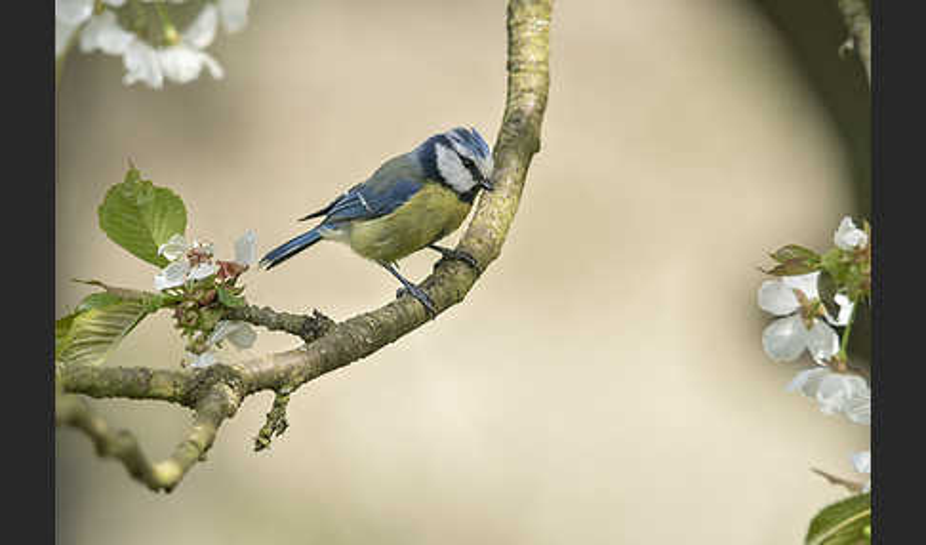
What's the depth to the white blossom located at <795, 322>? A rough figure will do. 0.63 meters
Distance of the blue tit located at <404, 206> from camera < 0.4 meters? No
